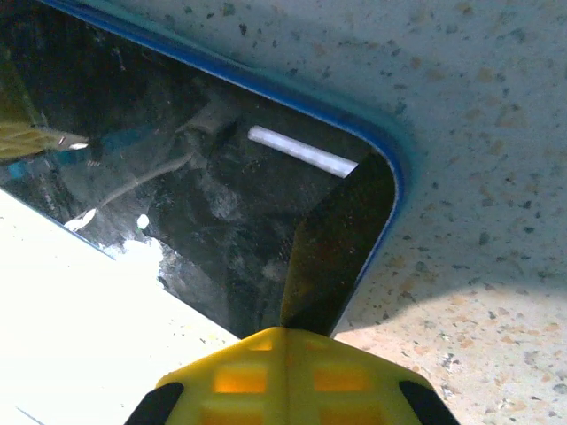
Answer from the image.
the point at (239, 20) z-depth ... 8 centimeters
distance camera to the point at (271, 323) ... 10 centimeters
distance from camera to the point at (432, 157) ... 8 centimeters
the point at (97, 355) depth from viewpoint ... 16 centimeters
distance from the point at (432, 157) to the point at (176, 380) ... 7 centimeters
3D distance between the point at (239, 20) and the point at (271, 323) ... 8 centimeters
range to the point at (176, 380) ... 6 centimeters
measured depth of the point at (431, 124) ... 7 centimeters
